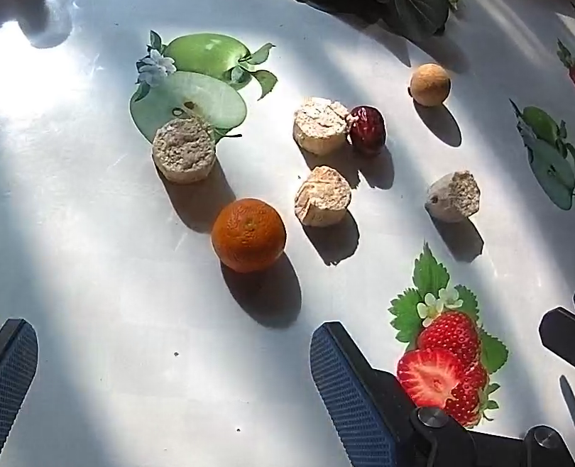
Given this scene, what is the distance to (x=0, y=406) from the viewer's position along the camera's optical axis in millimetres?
78

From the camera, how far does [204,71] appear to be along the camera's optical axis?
0.762ft

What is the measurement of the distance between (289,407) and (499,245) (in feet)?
0.515

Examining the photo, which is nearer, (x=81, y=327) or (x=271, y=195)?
(x=81, y=327)

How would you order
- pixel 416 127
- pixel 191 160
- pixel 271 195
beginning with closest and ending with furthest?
pixel 191 160, pixel 271 195, pixel 416 127

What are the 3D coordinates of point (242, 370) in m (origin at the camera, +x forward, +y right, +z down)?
(0.177, -0.017, 0.057)

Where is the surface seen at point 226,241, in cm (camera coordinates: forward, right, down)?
(17.6, -2.5, 0.3)

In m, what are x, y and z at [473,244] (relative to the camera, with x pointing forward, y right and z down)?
(0.237, 0.109, 0.007)

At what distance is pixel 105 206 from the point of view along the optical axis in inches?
7.36

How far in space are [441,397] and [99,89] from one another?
0.238 metres

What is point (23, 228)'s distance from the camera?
0.563 feet

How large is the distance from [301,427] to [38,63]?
0.772 ft

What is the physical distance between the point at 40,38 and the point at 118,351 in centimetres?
19.1

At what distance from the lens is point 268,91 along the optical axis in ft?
0.780

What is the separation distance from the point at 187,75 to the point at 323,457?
206mm

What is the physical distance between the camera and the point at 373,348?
19.7 cm

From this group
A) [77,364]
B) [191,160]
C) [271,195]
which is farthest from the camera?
[271,195]

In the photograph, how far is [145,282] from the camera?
0.589 ft

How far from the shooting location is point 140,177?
0.648 feet

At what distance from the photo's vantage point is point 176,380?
16.8cm

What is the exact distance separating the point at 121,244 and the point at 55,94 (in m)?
0.096

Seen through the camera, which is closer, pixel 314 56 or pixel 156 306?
pixel 156 306

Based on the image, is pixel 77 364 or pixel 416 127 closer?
pixel 77 364
